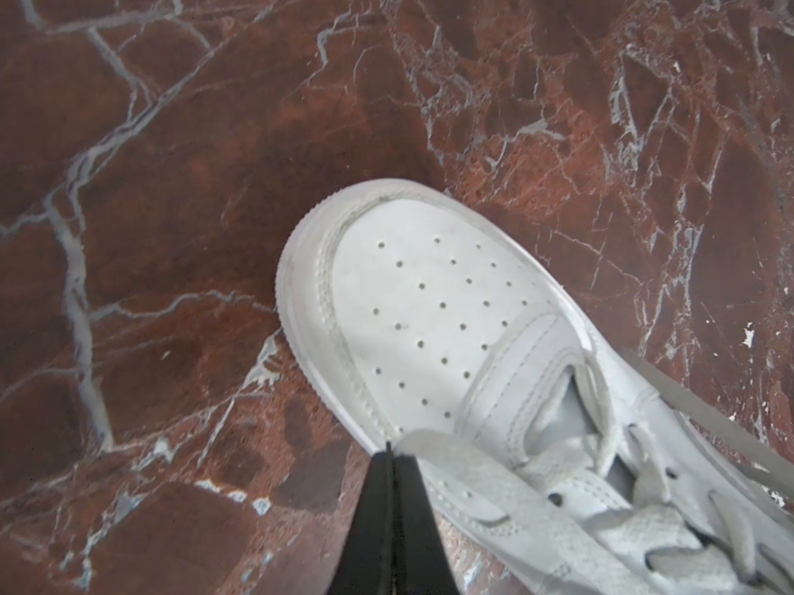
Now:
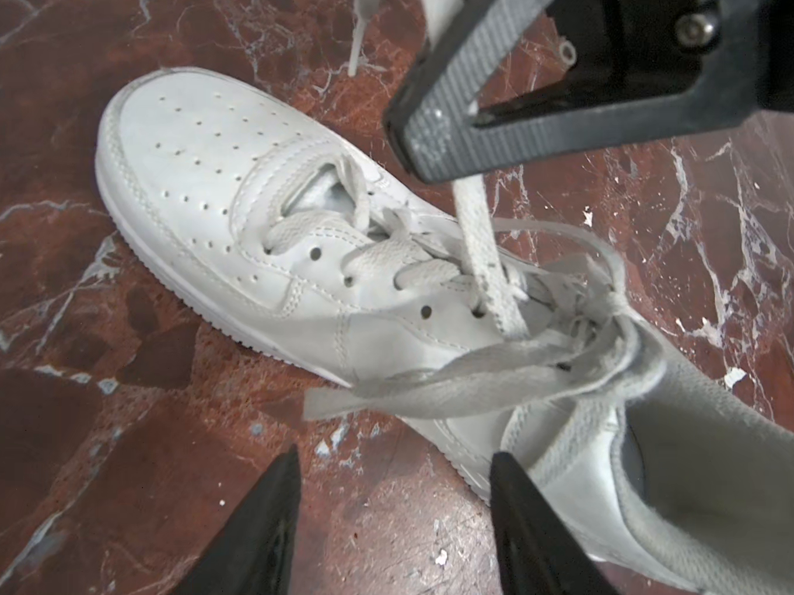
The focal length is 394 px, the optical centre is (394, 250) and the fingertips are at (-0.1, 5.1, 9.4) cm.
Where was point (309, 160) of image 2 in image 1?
[550, 361]
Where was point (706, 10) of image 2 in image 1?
out of view
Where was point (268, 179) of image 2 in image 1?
[504, 387]
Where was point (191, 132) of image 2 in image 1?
[414, 298]
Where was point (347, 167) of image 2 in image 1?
[596, 379]
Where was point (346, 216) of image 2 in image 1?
[586, 448]
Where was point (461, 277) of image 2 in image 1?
[741, 587]
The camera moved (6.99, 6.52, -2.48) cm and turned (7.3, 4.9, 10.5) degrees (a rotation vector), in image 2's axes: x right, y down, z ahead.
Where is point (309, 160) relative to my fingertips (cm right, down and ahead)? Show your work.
Same point in image 1: (550, 361)
Lens distortion: small
Without the rotation = (550, 361) rotated by (-7.3, -4.9, -10.5) degrees = (540, 385)
Shift in x = 540 - 309 = 231 px
Pixels from centre = 540 - 394 = 146 px
Depth = (focal length * move right - pixels from centre * move ahead) / shift = (394 * 6.99 - 146 * (-2.48)) / 231 = (2754.06 - (-362.08)) / 231 = 3116.14 / 231 = 13.5 cm
Right of the camera ~ -2.9 cm
Down from the camera ~ -2.9 cm
Offset = (right, down, depth) - fingertips = (-2.9, -2.9, 13.5) - (-0.1, 5.1, 9.4) = (-2.8, -8.0, 4.1) cm
Would the fingertips close on that exact spot? no
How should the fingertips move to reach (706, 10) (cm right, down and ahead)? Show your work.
Same point in image 1: out of view, so can't triangulate
Depth ~ 7.9 cm
Right of the camera ~ 6.3 cm
Down from the camera ~ -4.5 cm
Offset = (right, down, depth) - fingertips = (6.3, -4.5, 7.9) - (-0.1, 5.1, 9.4) = (6.4, -9.6, -1.5) cm
Would the fingertips close on that exact spot? no
